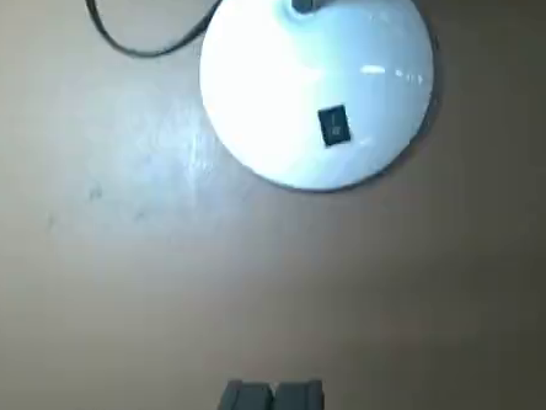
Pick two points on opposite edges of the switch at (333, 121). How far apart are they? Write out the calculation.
Physical size ≈ 2.1 cm
Edge pixels: (330, 108), (338, 143)
Size in pixels = √((338 - 330)² + (143 - 108)²) = 36 px
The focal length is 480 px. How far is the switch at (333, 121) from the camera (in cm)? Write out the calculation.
Depth = focal length × physical size / size in pixels = 480 × 2.1 / 36 = 28.0 cm
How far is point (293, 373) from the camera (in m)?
0.308
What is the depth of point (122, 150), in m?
0.297
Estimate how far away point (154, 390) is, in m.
0.309
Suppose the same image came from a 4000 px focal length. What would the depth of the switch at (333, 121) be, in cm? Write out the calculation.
Depth = focal length × physical size / size in pixels = 4000 × 2.1 / 36 = 233.3 cm
